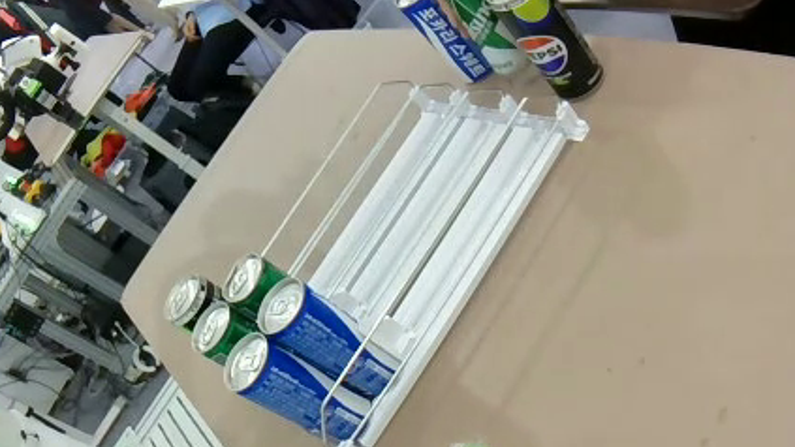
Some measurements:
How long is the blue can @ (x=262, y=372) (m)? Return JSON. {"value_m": 0.126}
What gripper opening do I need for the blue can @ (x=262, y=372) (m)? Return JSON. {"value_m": 0.047}
